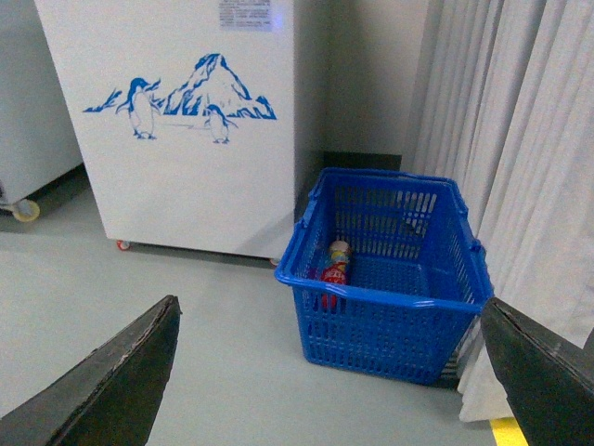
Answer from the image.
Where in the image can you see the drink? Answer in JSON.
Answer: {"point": [335, 268]}
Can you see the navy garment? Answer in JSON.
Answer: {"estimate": false}
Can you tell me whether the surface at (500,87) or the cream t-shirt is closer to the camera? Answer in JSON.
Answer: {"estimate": null}
